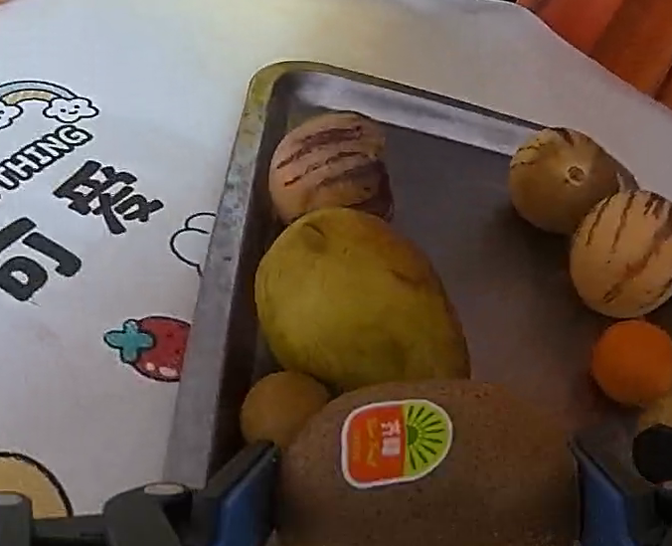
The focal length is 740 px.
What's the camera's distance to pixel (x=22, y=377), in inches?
7.6
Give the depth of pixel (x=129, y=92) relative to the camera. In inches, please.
12.5
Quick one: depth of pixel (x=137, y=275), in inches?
9.4
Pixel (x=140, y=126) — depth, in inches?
11.8
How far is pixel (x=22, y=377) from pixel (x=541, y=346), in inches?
7.3
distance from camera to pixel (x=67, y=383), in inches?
7.8
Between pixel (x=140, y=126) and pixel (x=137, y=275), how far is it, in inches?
3.5
